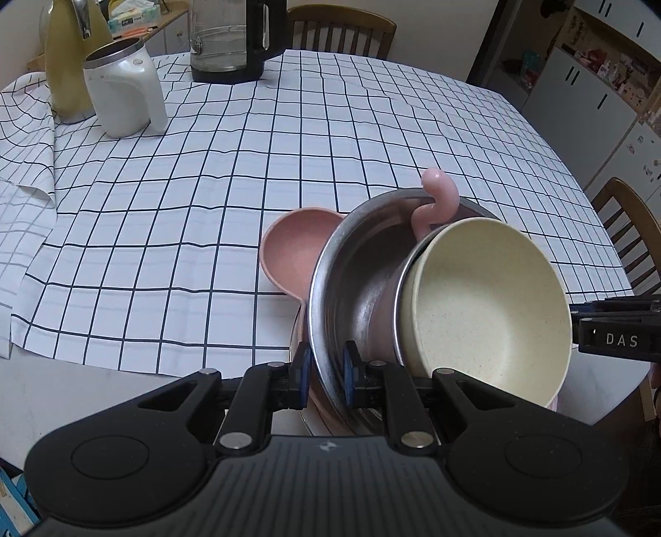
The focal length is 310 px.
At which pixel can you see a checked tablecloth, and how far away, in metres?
(206, 186), 0.306 metres

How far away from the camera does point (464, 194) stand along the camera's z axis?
367 millimetres

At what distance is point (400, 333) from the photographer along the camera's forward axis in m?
0.127

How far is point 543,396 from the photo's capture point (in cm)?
12.3

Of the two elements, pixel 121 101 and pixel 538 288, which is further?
pixel 121 101

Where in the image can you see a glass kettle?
[235, 37]

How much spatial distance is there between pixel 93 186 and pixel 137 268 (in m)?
0.157

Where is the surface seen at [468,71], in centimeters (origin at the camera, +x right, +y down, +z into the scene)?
(68.0, -98.7, 113.5)

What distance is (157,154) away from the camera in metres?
0.326

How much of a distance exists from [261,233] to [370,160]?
0.588 ft

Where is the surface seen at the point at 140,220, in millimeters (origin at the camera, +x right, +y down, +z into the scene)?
(-191, -57, 272)

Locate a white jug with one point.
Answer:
(123, 91)

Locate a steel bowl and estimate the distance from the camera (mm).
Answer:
(351, 264), 180 mm

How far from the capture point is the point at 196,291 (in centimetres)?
24.4

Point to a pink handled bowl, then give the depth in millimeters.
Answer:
(293, 247), 222 millimeters

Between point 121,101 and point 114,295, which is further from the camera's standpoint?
point 121,101

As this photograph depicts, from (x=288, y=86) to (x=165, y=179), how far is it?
0.281 metres

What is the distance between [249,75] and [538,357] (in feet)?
1.794

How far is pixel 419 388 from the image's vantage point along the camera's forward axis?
3.64 inches

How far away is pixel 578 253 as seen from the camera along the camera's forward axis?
0.362 m

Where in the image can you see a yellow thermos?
(66,62)

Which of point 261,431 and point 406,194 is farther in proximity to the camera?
point 406,194

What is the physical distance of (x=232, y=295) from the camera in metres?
0.248
